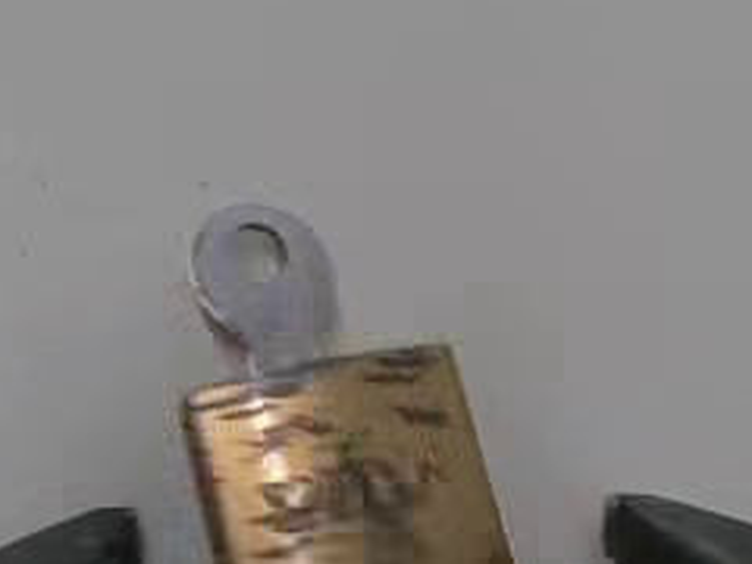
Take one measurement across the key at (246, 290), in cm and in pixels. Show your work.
Physical span ≈ 1.3 cm
Opposite edges: (201, 306), (329, 263)
Span in pixels = √((329 - 201)² + (306 - 263)²) = 135 px
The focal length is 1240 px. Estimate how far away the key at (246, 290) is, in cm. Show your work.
Distance from the camera = focal length · physical span / span in pixels = 1240 · 1.3 / 135 = 11.9 cm
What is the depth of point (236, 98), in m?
0.124
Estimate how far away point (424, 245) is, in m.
0.123
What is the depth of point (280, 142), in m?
0.123
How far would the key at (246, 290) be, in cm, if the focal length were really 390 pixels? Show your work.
Distance from the camera = focal length · physical span / span in pixels = 390 · 1.3 / 135 = 3.8 cm
